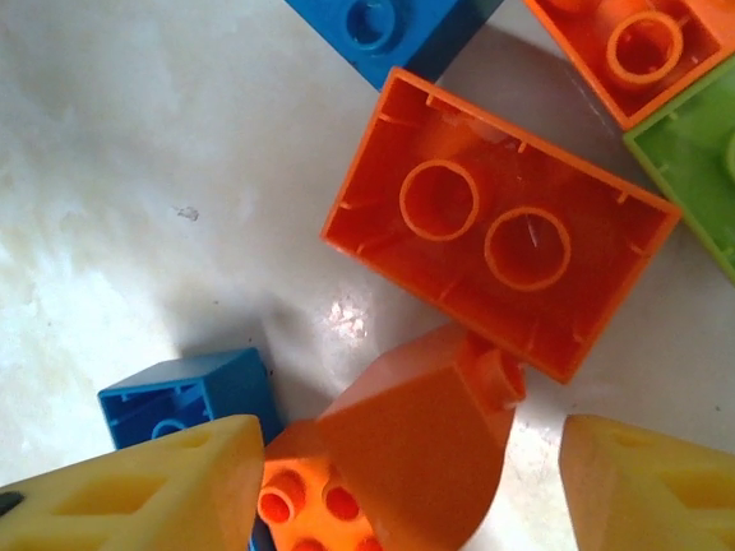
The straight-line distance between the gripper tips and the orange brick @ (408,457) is 14 mm.
